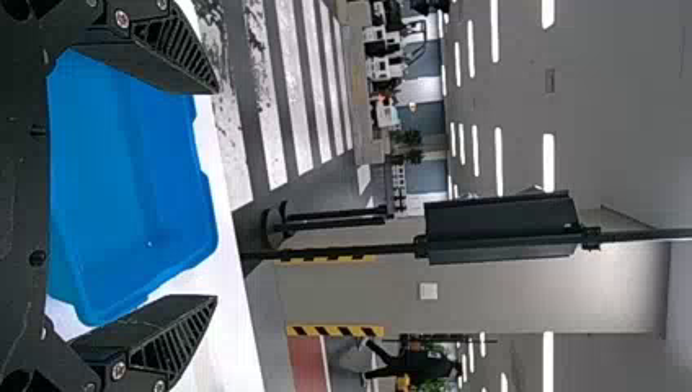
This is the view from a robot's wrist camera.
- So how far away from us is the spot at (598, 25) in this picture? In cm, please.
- About 293 cm
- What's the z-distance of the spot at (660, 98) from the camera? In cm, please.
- About 228 cm
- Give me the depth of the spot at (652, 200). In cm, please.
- About 241 cm
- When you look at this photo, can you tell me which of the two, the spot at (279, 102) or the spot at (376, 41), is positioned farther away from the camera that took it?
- The spot at (376, 41)
